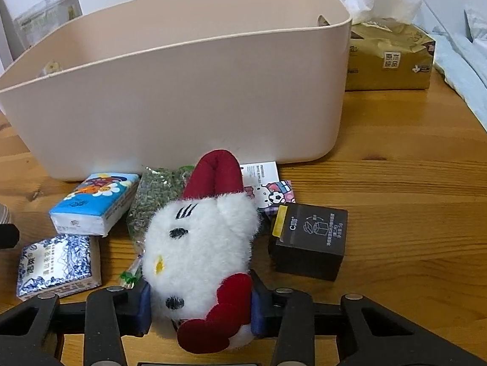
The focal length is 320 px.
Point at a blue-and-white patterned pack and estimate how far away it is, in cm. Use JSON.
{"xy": [60, 266], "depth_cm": 19.8}
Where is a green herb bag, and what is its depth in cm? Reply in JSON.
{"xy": [157, 194], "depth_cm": 21.0}
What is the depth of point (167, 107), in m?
0.20
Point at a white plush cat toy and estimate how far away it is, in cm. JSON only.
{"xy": [199, 244], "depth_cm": 11.7}
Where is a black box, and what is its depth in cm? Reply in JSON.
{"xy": [310, 240], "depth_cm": 16.5}
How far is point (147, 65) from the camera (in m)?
0.17
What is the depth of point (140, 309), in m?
0.10
